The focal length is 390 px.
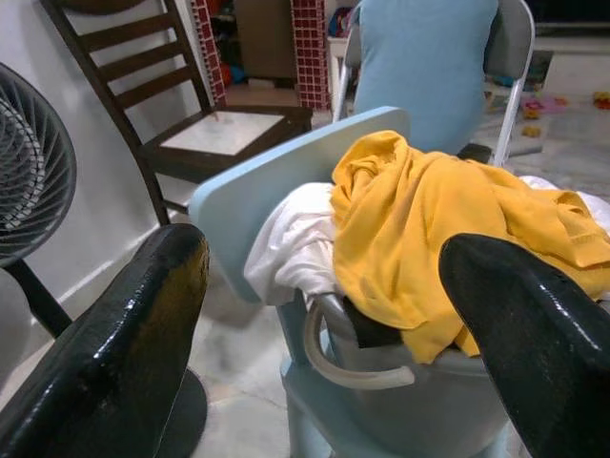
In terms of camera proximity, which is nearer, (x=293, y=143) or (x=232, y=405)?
(x=293, y=143)

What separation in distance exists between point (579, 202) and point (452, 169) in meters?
0.170

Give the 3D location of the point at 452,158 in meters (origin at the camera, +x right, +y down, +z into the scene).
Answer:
(0.151, -0.074, 0.404)

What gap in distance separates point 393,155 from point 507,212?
0.431 feet

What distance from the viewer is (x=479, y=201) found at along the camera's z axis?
1.078 ft

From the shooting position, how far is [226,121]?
1.183 metres

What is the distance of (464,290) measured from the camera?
0.317 ft

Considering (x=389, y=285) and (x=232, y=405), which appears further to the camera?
(x=232, y=405)

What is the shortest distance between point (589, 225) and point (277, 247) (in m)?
0.301

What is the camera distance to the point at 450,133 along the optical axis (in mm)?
875

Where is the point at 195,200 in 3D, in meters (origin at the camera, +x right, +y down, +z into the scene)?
(-0.134, -0.034, 0.466)

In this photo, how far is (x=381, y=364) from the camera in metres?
0.340

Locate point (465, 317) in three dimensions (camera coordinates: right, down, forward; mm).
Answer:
(40, 22, 97)

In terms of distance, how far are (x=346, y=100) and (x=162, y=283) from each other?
1037 millimetres

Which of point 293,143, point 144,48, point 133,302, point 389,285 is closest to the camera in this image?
point 133,302

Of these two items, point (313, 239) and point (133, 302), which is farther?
point (313, 239)

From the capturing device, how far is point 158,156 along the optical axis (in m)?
1.040

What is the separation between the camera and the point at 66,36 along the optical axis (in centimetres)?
92.3

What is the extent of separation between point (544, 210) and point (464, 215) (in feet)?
0.240

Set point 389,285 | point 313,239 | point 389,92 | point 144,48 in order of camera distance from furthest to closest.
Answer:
point 144,48 → point 389,92 → point 313,239 → point 389,285

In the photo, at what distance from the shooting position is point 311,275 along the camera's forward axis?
0.391m

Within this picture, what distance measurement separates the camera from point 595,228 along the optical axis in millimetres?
337

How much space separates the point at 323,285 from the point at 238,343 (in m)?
0.760
